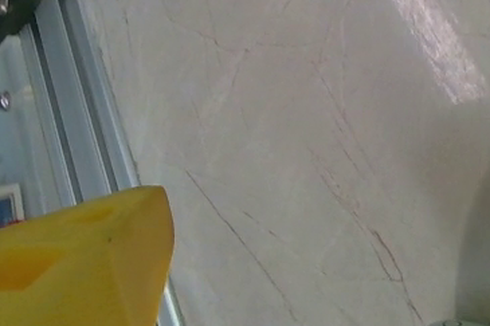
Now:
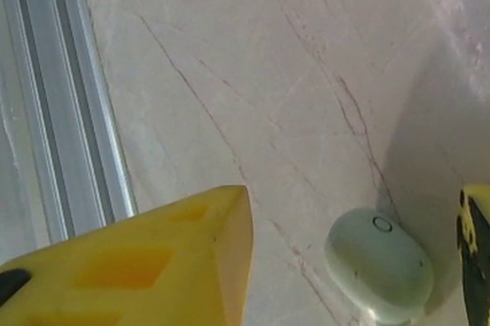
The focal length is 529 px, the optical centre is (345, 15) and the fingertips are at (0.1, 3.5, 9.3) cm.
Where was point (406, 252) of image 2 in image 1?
out of view
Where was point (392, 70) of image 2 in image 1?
[419, 225]
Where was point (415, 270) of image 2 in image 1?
out of view
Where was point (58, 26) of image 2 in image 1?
[103, 177]
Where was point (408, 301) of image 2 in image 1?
out of view
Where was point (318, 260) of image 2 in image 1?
out of view
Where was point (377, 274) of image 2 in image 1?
out of view
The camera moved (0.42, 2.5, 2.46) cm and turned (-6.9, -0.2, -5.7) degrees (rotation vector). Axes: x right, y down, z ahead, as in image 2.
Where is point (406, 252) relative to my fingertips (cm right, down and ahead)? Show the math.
Same point in image 1: out of view, so can't triangulate
Estimated depth: about 9.6 cm
Right of the camera = (x - centre x) * depth / focal length = (406 - 345) * 9.6 / 529 = 1.1 cm
Down from the camera = (y - centre y) * depth / focal length = (252 - 15) * 9.6 / 529 = 4.3 cm
From the fingertips = (right, down, depth) - fingertips = (1.1, 4.3, 9.6) - (0.1, 3.5, 9.3) = (1.0, 0.8, 0.3) cm
Between the fingers? yes
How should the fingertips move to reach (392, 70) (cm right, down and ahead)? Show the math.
Same point in image 1: (419, 225)
Lens distortion: small
Corrected for the turn = (419, 225) rotated by (6.9, 0.2, 5.7) degrees = (401, 161)
Disparity in y = 161 - 70 = 91 px
Pixels from centre = 161 - 15 = 146 px
Depth = (focal length * move down - pixels from centre * move ahead) / disparity = (529 * 2.5 - 146 * 2.46) / 91 = (1322.5 - 359.16) / 91 = 963.34 / 91 = 10.6 cm
Right of the camera = (x - centre x) * depth / focal length = (392 - 345) * 10.6 / 529 = 0.9 cm
Down from the camera = (y - centre y) * depth / focal length = (70 - 15) * 10.6 / 529 = 1.1 cm
From the fingertips = (right, down, depth) - fingertips = (0.9, 1.1, 10.6) - (0.1, 3.5, 9.3) = (0.8, -2.4, 1.3) cm
Between the fingers? no
